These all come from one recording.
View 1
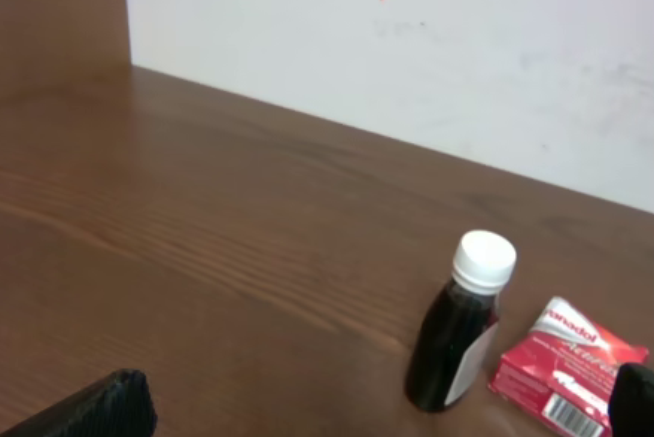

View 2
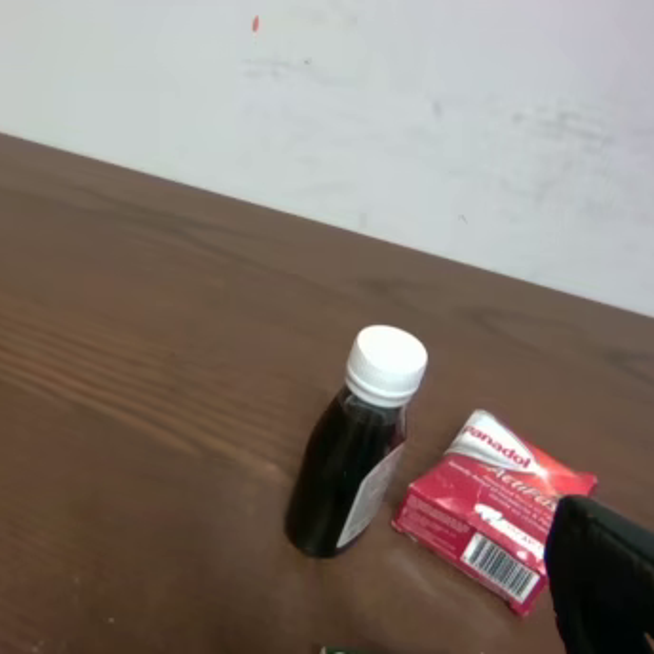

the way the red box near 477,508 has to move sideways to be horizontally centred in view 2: left.
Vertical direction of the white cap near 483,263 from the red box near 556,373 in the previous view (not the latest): up
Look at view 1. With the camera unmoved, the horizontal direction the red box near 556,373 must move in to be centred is left.
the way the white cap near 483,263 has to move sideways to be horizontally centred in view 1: left.
